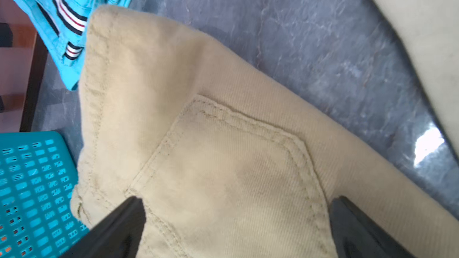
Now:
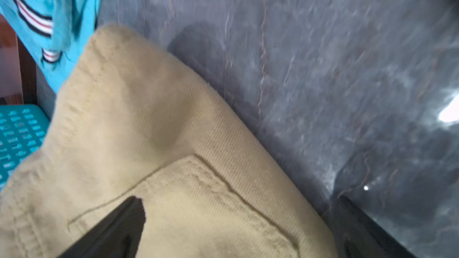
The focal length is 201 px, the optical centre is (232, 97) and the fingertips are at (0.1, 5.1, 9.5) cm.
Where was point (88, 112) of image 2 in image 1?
[107, 90]
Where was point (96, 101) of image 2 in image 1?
[112, 76]
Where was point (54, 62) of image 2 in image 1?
[75, 58]
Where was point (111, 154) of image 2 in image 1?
[133, 117]
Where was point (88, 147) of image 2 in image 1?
[115, 125]
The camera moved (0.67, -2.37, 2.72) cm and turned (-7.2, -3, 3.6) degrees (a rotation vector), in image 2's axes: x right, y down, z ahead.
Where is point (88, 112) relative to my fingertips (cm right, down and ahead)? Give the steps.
In image 1: (107, 90)
Lens distortion: small
Corrected for the turn = (107, 90) rotated by (7.2, 3, -3.6) degrees = (119, 73)
Shift in y = 73 - 112 = -39 px
Pixels from centre = 73 - 97 = -24 px
Depth = (focal length * move down - pixels from centre * move ahead) / shift = (201 * (-2.37) - (-24) * 2.72) / (-39) = (-476.37 - (-65.28)) / (-39) = -411.09 / (-39) = 10.5 cm
Right of the camera = (x - centre x) * depth / focal length = (88 - 232) * 10.5 / 201 = -7.5 cm
Down from the camera = (y - centre y) * depth / focal length = (112 - 97) * 10.5 / 201 = 0.8 cm
From the fingertips = (right, down, depth) - fingertips = (-7.5, 0.8, 10.5) - (0.1, 5.1, 9.5) = (-7.6, -4.3, 1.0) cm
Would closing now pinch that exact spot? no
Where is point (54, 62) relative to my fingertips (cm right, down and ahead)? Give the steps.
In image 1: (75, 58)
Lens distortion: small
Corrected for the turn = (75, 58) rotated by (7.2, 3, -3.6) degrees = (84, 43)
Shift in x = 84 - 54 = 30 px
Pixels from centre = 84 - 232 = -148 px
Depth = (focal length * move right - pixels from centre * move ahead) / shift = (201 * 0.67 - (-148) * 2.72) / 30 = (134.67 - (-402.56)) / 30 = 537.23 / 30 = 17.9 cm
Right of the camera: about -15.9 cm
Down from the camera: about -2.9 cm
From the fingertips = (right, down, depth) - fingertips = (-15.9, -2.9, 17.9) - (0.1, 5.1, 9.5) = (-16.0, -8.0, 8.4) cm
Would closing now pinch that exact spot? no
